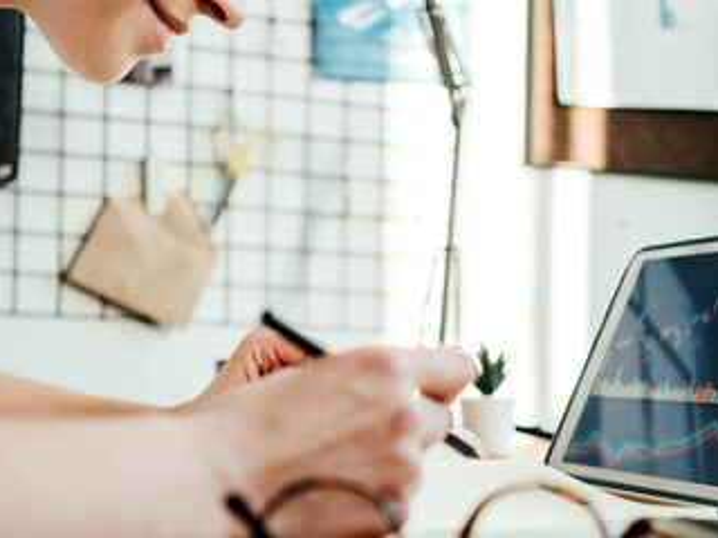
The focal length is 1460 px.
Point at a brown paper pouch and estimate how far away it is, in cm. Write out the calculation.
Pixel: (146, 258)
Opposite edges: (79, 252), (214, 265)
Apparent size = √((214 − 79)² + (265 − 252)²) = 136 px
Real size ≈ 13.1 cm
Depth = focal length × real size ÷ apparent size = 1460 × 13.1 ÷ 136 = 140.6 cm
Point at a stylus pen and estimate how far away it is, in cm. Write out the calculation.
Pixel: (321, 353)
Opposite edges: (263, 314), (479, 456)
Apparent size = √((479 − 263)² + (456 − 314)²) = 258 px
Real size ≈ 13.1 cm
Depth = focal length × real size ÷ apparent size = 1460 × 13.1 ÷ 258 = 74.1 cm
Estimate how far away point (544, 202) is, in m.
1.500
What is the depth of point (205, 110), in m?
1.455
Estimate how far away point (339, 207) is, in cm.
149.9
